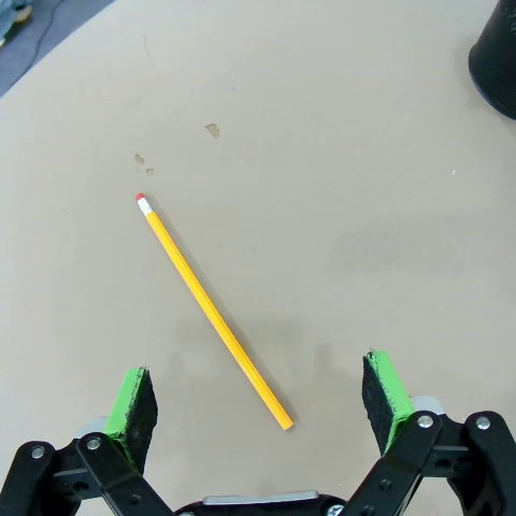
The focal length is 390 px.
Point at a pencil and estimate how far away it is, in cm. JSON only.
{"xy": [211, 310], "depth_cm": 24.6}
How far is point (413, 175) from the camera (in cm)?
23.9
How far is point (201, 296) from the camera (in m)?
0.248
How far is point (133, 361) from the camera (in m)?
0.257
